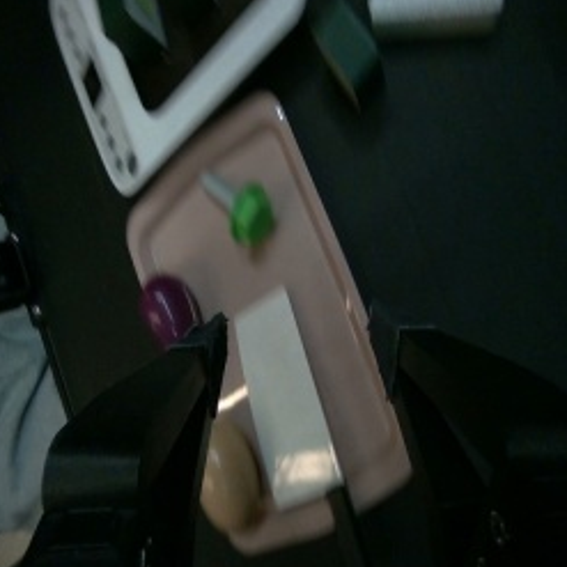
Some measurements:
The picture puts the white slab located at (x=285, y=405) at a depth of 24 centimetres.
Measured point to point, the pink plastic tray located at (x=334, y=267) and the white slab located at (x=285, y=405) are 8 centimetres apart.
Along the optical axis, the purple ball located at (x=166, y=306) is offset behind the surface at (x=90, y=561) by 18 centimetres.
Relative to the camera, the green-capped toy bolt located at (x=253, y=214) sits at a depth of 23 centimetres.
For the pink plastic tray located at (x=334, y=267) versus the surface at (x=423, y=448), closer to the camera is the surface at (x=423, y=448).
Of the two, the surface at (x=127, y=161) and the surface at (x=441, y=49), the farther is the surface at (x=127, y=161).
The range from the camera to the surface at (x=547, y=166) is 20 centimetres.
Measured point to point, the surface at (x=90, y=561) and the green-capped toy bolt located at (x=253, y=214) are 18 centimetres apart.
